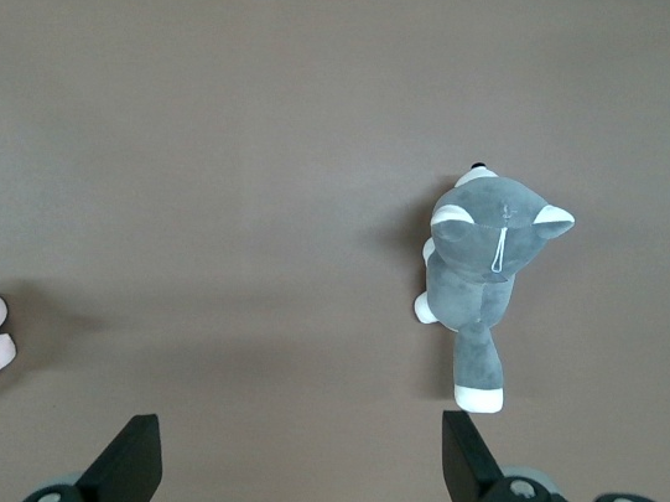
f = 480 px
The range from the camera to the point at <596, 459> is 25.0 inches.
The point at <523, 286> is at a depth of 24.6 inches.
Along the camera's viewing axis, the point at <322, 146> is 24.2 inches out.
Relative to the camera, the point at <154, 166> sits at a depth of 24.1 inches.
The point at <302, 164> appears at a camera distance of 24.2 inches.
